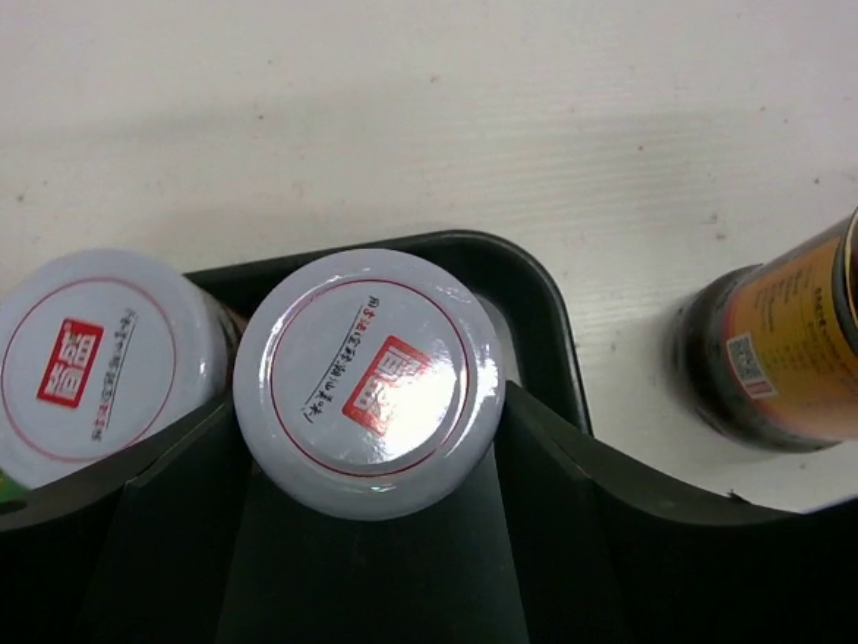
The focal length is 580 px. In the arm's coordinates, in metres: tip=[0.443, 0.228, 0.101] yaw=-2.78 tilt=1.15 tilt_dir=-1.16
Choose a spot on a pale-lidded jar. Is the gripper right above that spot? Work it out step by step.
Pale-lidded jar: at (360, 360)
Where the gripper would land: (372, 397)
Gap right in the picture: about 0.000 m
Gap up in the picture: about 0.004 m
Picture right, in the arm's axes = (cos(yaw), sin(yaw)) = (cos(-2.78), sin(-2.78)) = (-0.935, -0.354)
Picture up, in the arm's axes = (-sin(yaw), cos(yaw)) = (0.354, -0.935)
Move = gap right * picture right + gap up * picture up = 0.000 * (-0.935, -0.354) + 0.004 * (0.354, -0.935) = (0.001, -0.004) m
New position = tip + move = (0.443, 0.228) + (0.001, -0.004) = (0.444, 0.224) m
Length of the move = sqrt(0.001^2 + (-0.004)^2) = 0.004 m
Lined up (within 0.02 m)? 0.004 < 0.02, so yes
